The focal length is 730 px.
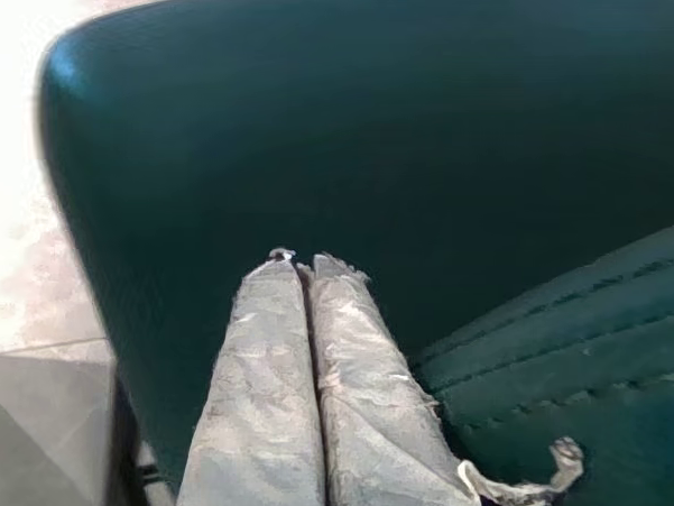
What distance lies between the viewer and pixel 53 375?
0.909 metres

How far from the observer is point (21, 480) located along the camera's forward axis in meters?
0.803

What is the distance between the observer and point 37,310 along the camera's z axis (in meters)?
0.990

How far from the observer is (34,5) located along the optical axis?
62.79 inches

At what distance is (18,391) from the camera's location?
34.76 inches

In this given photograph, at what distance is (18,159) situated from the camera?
121.5cm

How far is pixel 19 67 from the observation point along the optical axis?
1414 mm
